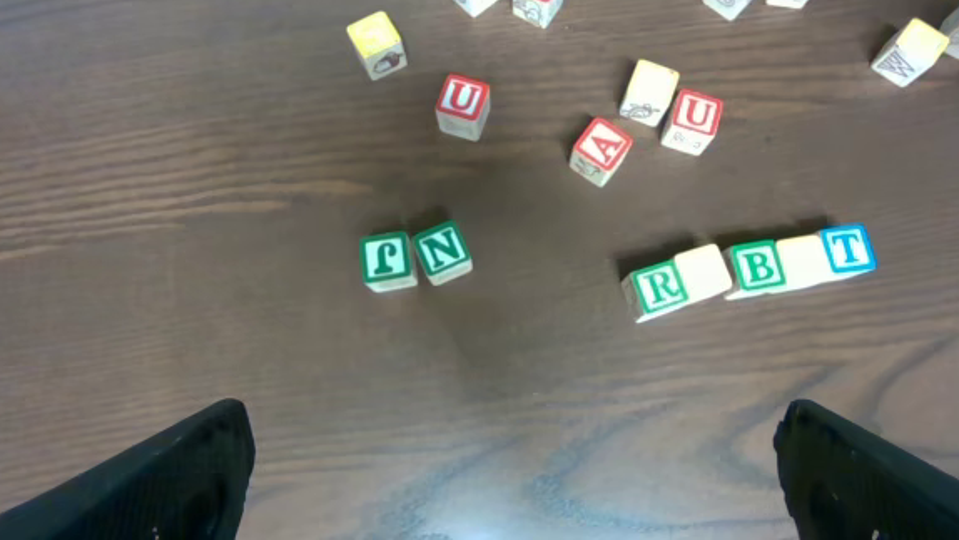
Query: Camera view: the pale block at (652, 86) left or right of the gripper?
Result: Right, no doubt.
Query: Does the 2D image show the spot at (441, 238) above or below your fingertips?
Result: The spot at (441, 238) appears above the fingertips in the 2D image.
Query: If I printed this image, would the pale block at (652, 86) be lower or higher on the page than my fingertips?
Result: In the image, the pale block at (652, 86) appears higher than the fingertips.
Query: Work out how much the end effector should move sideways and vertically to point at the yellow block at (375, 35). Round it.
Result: Adjust 10 cm left and 3 cm up.
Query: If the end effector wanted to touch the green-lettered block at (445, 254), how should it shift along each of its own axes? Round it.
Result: It's 4 cm left, 9 cm down and 23 cm forward.
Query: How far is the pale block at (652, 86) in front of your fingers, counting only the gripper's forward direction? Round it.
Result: The pale block at (652, 86): 31 cm.
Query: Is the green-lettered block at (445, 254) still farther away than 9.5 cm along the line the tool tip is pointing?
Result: Yes.
